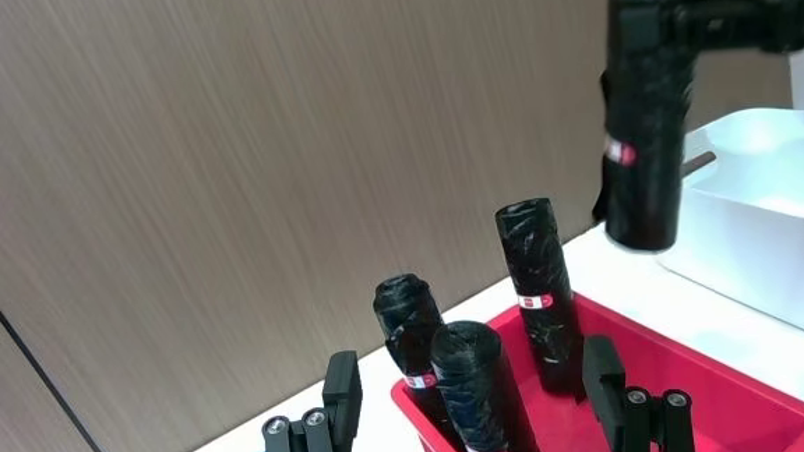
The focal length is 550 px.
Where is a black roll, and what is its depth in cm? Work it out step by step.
Pixel: (476, 382)
Edge pixels: (450, 415), (518, 390)
Span in pixels = √((518 - 450)² + (415 - 390)²) = 72 px
Physical span ≈ 4.1 cm
Distance from the camera = focal length · physical span / span in pixels = 550 · 4.1 / 72 = 31.3 cm
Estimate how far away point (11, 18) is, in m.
0.42
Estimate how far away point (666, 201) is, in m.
0.32
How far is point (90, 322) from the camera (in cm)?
47.9
